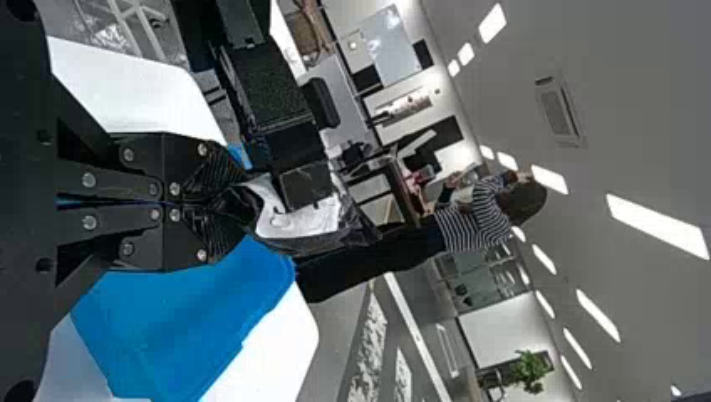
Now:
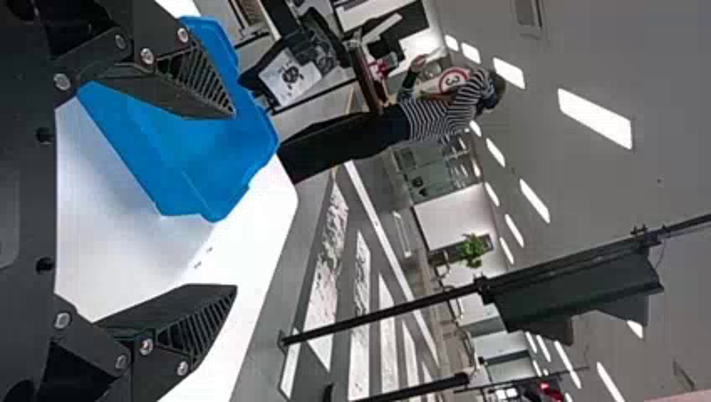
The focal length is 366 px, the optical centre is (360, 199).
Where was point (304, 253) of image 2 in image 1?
[336, 379]
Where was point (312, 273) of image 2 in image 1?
[345, 401]
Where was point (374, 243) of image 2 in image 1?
[416, 362]
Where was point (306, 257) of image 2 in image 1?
[337, 383]
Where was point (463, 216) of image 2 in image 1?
[515, 329]
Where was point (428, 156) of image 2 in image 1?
[471, 262]
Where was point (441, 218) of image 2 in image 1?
[490, 331]
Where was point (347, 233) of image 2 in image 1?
[386, 351]
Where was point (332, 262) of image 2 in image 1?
[368, 387]
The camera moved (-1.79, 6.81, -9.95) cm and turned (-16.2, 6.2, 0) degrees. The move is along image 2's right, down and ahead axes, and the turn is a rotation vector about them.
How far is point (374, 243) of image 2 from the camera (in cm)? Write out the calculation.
Same point in image 1: (416, 362)
Lens distortion: small
Without the rotation = (416, 362) rotated by (16.2, -6.2, 0) degrees = (373, 248)
Parallax in y = 248 - 243 = 5 px, too small to triangulate
Depth by eye ~ 501.9 cm
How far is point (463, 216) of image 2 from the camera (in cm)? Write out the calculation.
Same point in image 1: (515, 329)
Lens distortion: small
Without the rotation = (515, 329) rotated by (16.2, -6.2, 0) degrees = (463, 218)
Parallax in y = 218 - 216 = 2 px, too small to triangulate
Depth by eye ~ 625.7 cm
